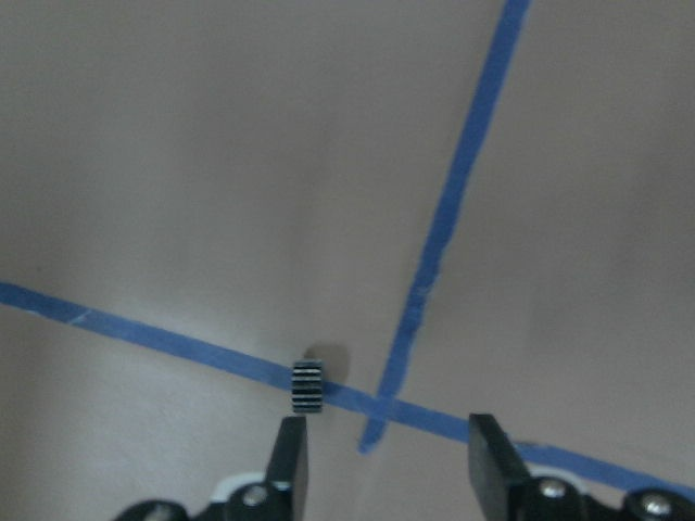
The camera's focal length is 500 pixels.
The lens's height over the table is 0.21 metres.
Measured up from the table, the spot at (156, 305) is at 0.00 metres.
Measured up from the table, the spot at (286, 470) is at 0.10 metres.
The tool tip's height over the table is 0.06 metres.
